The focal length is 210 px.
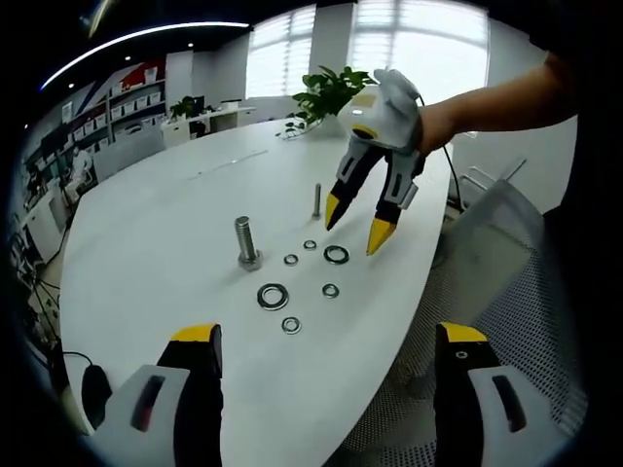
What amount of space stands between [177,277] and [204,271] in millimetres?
42

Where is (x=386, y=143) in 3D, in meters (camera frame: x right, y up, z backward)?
(0.065, 0.095, -0.184)

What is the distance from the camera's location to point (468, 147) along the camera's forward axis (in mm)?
1665

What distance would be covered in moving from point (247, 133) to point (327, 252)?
90.9 cm

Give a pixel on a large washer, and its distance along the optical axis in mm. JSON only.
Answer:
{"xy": [336, 254], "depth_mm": 284}

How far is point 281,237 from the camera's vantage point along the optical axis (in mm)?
302

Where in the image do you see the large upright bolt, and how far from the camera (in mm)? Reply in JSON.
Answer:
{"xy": [246, 242], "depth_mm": 228}

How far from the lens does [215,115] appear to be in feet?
7.554

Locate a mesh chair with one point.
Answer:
[486,252]

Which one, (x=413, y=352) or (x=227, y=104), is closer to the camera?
(x=413, y=352)

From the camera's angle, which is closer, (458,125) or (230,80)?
(458,125)

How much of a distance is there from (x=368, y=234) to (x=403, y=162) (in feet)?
0.476

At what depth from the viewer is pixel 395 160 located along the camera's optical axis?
8.15 inches

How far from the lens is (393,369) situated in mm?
164

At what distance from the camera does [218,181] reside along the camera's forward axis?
447 millimetres

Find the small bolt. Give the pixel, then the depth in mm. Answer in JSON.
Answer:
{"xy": [316, 200], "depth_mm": 330}

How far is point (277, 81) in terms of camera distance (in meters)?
2.983

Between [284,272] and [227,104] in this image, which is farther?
[227,104]

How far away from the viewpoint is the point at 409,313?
0.215 metres

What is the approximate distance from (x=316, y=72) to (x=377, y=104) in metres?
3.607

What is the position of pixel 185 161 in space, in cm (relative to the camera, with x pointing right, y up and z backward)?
(-48.6, 27.6, -57.9)
